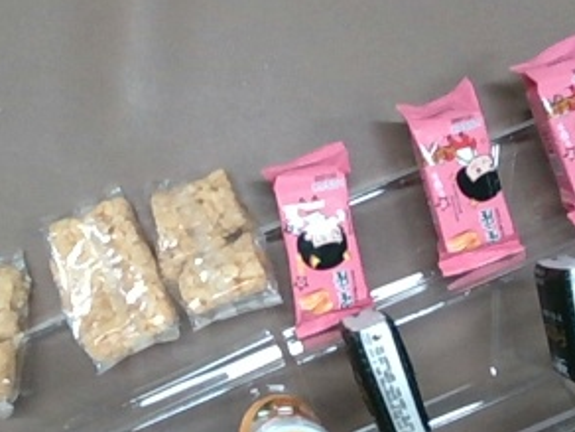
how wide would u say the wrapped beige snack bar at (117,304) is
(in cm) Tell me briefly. Looks like 7.2 cm.
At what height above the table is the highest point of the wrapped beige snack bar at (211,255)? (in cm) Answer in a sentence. Its top is 5.7 cm up.
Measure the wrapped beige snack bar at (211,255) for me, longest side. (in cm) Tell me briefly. Approximately 10.0 cm.
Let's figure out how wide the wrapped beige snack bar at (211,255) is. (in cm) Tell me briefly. The wrapped beige snack bar at (211,255): about 7.0 cm.
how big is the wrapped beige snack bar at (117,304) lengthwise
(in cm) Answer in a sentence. My estimate is 10.8 cm.
